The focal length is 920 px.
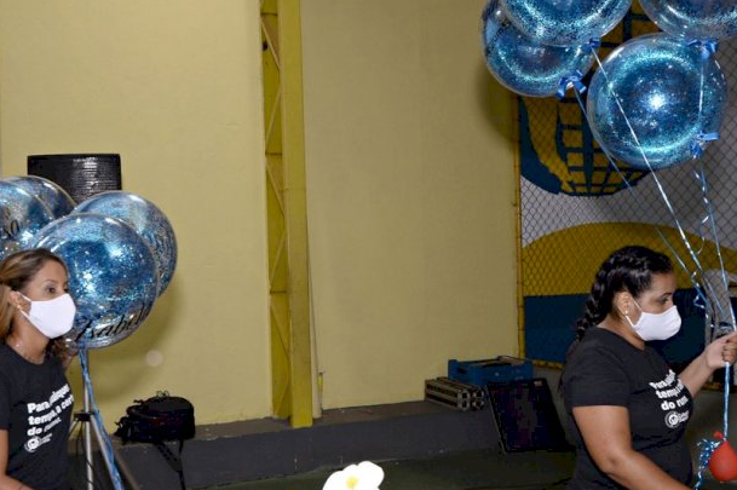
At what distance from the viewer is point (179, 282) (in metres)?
5.72

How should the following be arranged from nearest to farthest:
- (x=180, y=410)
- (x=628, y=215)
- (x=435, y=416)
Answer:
(x=180, y=410), (x=435, y=416), (x=628, y=215)

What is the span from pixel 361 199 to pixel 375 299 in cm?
71

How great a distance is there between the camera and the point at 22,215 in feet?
9.47

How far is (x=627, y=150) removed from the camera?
3.09m

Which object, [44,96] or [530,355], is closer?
[44,96]

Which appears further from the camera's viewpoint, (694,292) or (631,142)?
(694,292)

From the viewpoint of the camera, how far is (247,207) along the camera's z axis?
596 cm

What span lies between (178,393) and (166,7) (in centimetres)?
243

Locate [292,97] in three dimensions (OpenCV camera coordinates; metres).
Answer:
(-0.47, -0.91, 5.67)

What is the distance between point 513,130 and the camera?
6951 millimetres

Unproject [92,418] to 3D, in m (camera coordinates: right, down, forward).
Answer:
(-1.02, 0.64, 3.35)

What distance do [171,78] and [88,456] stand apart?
303 centimetres

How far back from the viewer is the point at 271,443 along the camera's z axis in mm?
5566

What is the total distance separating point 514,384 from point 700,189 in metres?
2.36

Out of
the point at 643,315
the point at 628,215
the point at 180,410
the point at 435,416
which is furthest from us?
the point at 628,215

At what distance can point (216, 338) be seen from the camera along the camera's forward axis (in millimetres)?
5855

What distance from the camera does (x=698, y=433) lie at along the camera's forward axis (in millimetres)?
5366

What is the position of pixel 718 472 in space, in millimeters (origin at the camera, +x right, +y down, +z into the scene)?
(914, 595, 2422)

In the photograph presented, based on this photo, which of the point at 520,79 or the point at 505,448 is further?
the point at 505,448

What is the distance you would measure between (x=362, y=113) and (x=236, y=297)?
1559mm

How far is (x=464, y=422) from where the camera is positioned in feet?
20.3

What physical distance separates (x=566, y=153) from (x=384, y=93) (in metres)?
1.57
